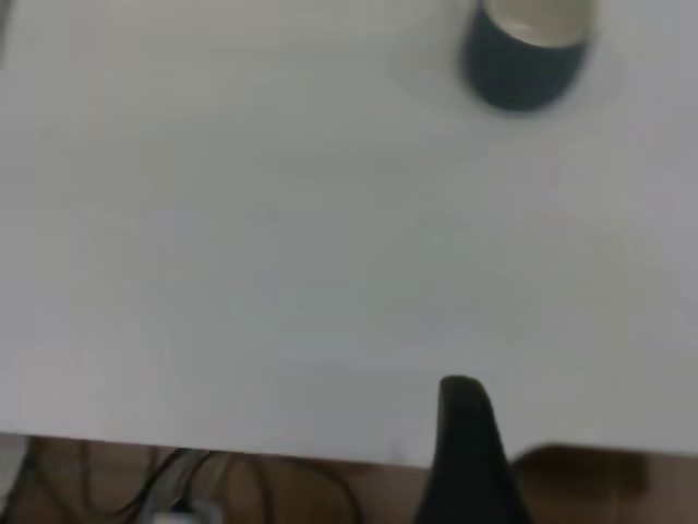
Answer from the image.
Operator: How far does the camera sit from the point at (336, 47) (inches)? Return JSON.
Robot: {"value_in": 22.7}
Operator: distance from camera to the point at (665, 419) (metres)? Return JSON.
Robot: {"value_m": 0.482}
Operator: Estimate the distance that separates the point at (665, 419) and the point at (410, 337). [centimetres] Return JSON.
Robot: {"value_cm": 19.0}
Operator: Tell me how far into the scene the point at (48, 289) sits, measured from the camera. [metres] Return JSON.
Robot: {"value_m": 0.518}
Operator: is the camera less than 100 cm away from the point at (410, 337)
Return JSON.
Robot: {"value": true}
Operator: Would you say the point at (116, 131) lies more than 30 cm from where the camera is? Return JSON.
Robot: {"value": true}
